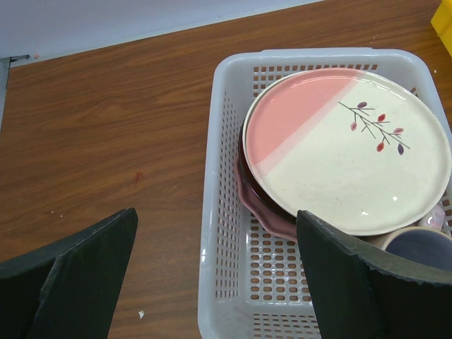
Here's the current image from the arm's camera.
The mug at (426, 246) lies roughly 21.7 cm from the fingertips.
The lateral offset of the pink-and-cream plate at (342, 146) from the gripper fingertips is 13.1 cm right.
The arm's lateral step to align the jaws with the plastic bin at (255, 296) is 3.9 cm right.
